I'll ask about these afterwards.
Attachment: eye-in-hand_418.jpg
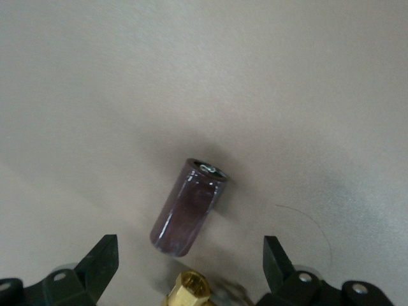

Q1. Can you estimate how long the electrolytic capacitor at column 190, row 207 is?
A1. Approx. 6.6 centimeters

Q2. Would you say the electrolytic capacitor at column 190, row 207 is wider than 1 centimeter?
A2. Yep

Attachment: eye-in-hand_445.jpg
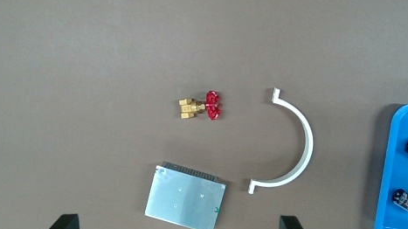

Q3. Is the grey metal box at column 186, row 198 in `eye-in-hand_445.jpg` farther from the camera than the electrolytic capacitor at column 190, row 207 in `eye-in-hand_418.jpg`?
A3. Yep

